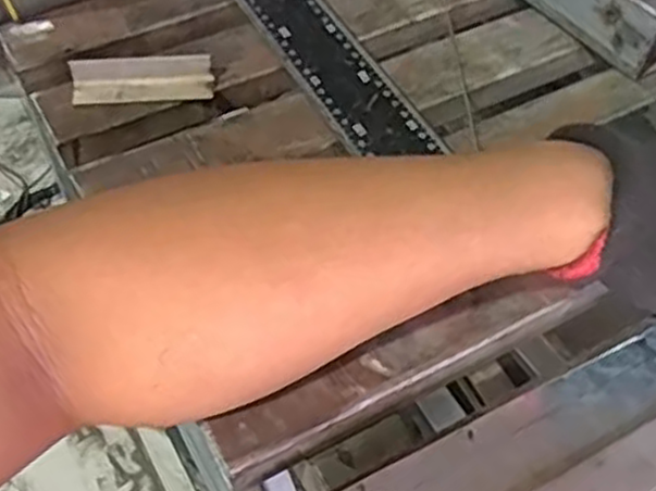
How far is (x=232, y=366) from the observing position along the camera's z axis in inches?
12.77

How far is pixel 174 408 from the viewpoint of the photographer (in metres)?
0.332

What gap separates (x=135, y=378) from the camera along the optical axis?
32.1 cm

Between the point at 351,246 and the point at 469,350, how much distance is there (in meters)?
0.093

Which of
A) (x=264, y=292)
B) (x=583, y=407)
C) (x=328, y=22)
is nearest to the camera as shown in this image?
(x=264, y=292)

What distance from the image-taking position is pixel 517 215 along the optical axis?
0.330 meters

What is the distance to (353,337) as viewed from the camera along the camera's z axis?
1.129ft

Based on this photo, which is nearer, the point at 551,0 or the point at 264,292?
the point at 264,292

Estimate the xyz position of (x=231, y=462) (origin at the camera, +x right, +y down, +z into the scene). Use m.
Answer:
(-0.041, 0.093, 0.342)

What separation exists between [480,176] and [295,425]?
0.440 feet

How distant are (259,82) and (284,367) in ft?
0.753

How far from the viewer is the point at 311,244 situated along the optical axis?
0.325 metres

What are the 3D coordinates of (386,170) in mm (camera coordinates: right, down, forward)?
(25, -32, 341)

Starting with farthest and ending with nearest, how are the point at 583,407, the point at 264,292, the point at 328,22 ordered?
the point at 328,22 > the point at 583,407 > the point at 264,292

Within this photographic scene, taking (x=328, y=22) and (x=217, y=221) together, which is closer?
(x=217, y=221)

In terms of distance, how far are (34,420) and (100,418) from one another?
2.6 centimetres

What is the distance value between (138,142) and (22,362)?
0.200 metres

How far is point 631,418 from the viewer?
351mm

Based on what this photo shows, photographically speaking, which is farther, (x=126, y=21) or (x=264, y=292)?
(x=126, y=21)

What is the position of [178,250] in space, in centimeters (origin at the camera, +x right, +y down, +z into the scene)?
(-5.9, 0.2, 32.0)

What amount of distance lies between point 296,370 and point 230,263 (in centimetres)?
5.8

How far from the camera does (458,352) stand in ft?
1.240

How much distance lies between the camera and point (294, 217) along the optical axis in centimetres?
32.7
